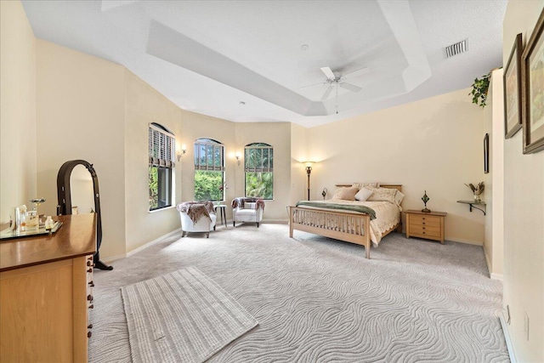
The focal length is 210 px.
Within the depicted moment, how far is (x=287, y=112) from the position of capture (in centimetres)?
544

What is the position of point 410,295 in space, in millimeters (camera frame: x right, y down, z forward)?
(1505, 1234, 2271)

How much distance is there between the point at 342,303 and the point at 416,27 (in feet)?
11.0

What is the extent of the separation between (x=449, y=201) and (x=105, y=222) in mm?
6318

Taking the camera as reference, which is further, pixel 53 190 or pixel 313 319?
pixel 53 190

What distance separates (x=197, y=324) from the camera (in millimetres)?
1834

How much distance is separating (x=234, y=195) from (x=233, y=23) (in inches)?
183

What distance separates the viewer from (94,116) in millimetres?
3137

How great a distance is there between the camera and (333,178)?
6289 mm

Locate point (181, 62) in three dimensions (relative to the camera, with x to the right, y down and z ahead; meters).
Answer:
(-1.42, -1.87, 3.29)

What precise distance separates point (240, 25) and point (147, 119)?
2597mm

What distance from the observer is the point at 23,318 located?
95 centimetres

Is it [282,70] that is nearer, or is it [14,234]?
[14,234]

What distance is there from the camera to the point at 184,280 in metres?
2.66

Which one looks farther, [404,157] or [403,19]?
[404,157]

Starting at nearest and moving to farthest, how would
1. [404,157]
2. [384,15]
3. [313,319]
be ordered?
[313,319] → [384,15] → [404,157]

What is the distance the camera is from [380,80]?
4.18 metres

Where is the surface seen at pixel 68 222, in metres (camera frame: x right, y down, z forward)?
(-1.83, 0.37, 1.89)

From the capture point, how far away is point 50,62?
2850 mm

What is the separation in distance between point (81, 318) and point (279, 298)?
1668 millimetres

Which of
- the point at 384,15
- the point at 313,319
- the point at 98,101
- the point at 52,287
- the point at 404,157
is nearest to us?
the point at 52,287

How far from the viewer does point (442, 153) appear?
4.37 meters

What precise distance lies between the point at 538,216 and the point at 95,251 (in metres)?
2.23
